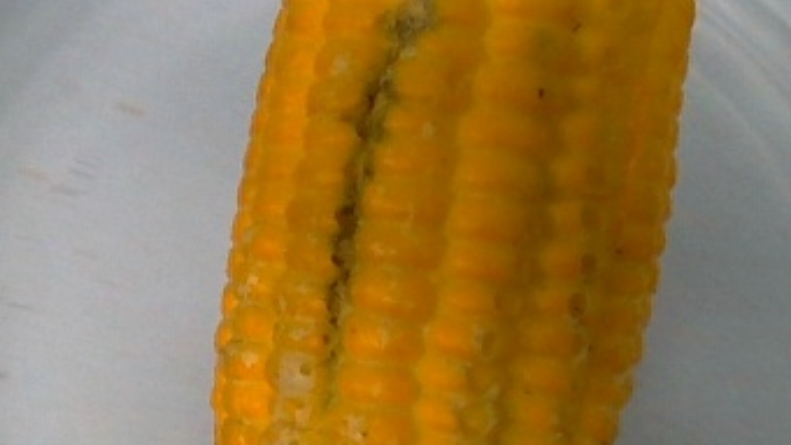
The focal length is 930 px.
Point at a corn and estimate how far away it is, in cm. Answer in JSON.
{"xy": [459, 157], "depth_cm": 8.5}
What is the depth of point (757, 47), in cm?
17.2
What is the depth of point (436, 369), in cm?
8.5
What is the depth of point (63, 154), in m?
0.179
